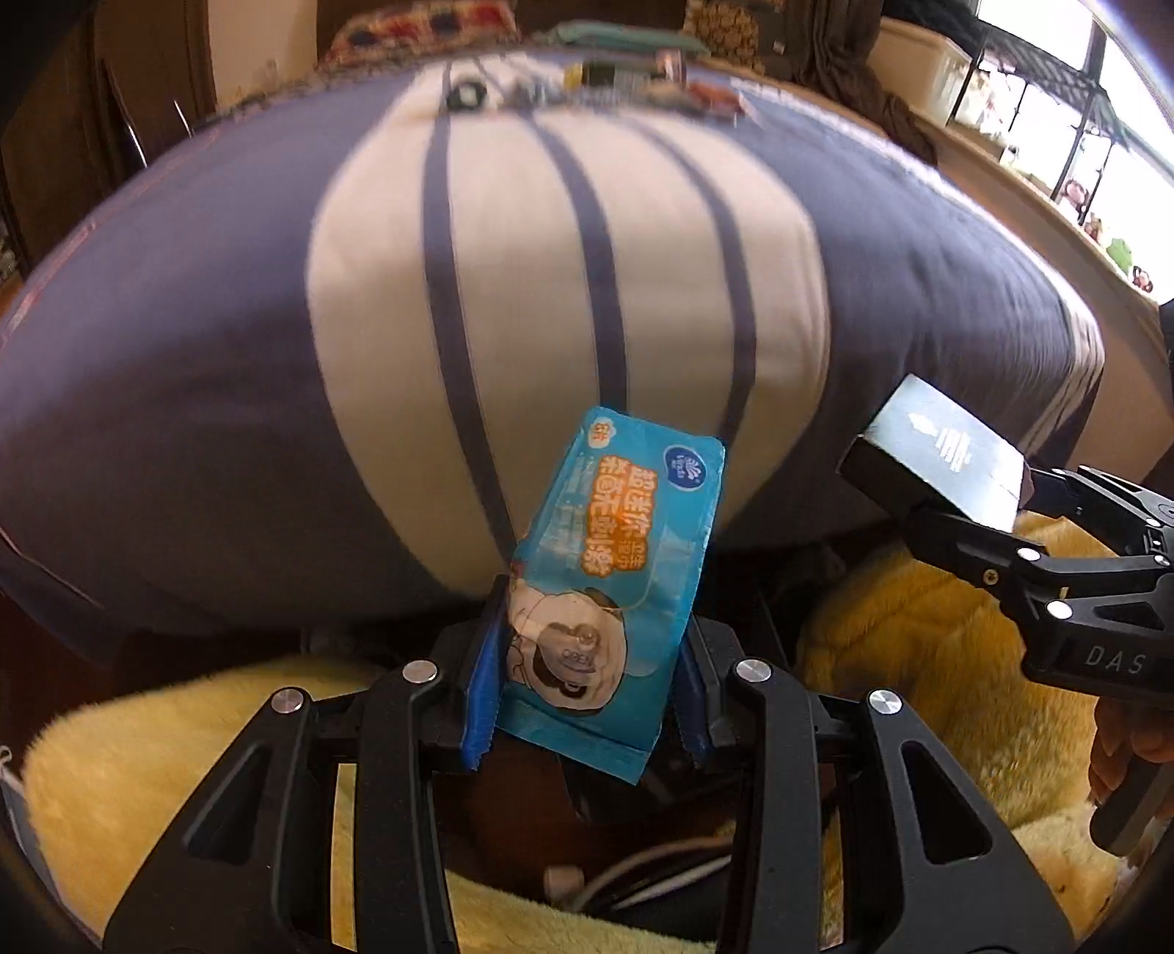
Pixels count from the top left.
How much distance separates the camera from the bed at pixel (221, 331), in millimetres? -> Roughly 114 mm.
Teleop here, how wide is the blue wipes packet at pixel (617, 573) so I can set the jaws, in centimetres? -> Roughly 3.9 cm.
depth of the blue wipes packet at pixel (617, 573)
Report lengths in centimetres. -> Roughly 9.6 cm.
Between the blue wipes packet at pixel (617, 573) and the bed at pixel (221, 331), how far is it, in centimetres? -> Roughly 15.4 cm.
